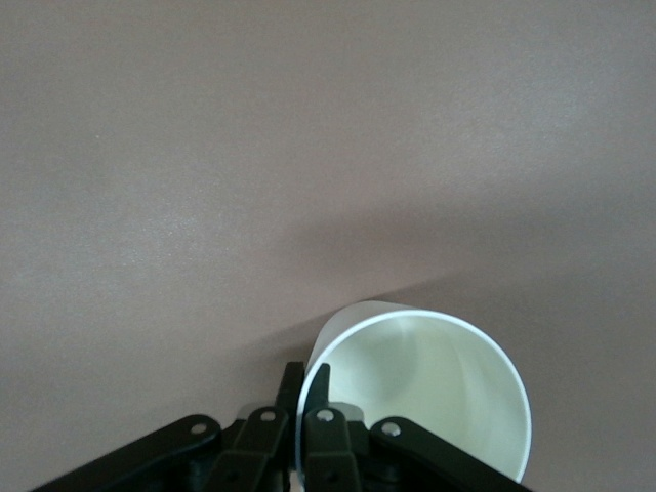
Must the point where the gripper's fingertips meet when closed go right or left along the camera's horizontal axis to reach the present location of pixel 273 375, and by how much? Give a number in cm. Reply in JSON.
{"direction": "left", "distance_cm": 1.9}

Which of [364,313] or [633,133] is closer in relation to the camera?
[364,313]

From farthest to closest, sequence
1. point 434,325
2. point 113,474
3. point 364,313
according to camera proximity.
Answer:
point 434,325 → point 364,313 → point 113,474

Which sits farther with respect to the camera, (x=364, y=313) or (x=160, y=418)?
(x=160, y=418)

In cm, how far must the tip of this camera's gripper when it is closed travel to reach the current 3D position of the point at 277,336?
4.6

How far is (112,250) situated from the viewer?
19.8 centimetres

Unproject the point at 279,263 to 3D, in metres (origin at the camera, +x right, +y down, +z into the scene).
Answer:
(-0.026, 0.007, 0.202)

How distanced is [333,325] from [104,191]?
0.435ft

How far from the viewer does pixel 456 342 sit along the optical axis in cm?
17.6

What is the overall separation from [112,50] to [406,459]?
0.722ft

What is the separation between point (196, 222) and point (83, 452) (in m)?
0.131

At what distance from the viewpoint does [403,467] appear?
102mm

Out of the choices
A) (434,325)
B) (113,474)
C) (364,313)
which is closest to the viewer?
(113,474)

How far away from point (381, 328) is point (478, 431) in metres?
0.067

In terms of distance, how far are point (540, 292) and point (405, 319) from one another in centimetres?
7.3

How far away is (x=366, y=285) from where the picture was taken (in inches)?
8.01

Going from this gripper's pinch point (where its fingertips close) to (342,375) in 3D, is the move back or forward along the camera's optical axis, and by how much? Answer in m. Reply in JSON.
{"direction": "forward", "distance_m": 0.043}

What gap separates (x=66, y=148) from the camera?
196mm

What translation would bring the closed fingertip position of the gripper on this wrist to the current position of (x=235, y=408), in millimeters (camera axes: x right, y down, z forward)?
(-39, 19, 39)

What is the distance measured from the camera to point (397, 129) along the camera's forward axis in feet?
0.661

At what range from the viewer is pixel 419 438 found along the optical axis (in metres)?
0.106

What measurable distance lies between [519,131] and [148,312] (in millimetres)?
211

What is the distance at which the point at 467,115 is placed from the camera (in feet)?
0.665

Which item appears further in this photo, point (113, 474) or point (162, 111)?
point (162, 111)

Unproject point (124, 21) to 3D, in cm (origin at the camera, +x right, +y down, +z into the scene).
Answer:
(-10.2, -11.4, 19.5)

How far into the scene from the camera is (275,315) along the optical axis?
7.96 inches

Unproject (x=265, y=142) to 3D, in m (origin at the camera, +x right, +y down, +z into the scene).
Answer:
(-0.033, -0.054, 0.199)
